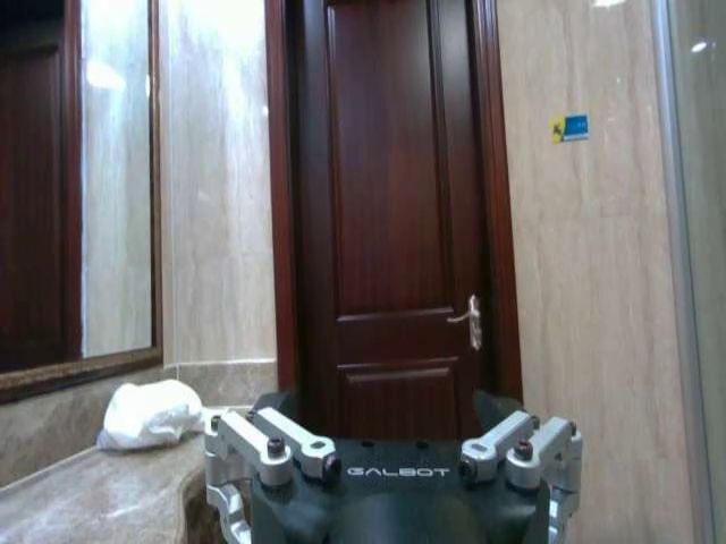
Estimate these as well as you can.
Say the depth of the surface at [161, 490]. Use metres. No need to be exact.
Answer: Roughly 0.72 metres
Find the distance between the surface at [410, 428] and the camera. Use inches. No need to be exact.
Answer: Roughly 53 inches
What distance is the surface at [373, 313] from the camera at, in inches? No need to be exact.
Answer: Roughly 54 inches
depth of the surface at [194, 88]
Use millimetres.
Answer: Roughly 1390 millimetres
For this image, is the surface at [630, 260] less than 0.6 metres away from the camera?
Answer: No
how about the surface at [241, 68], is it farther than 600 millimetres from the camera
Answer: Yes
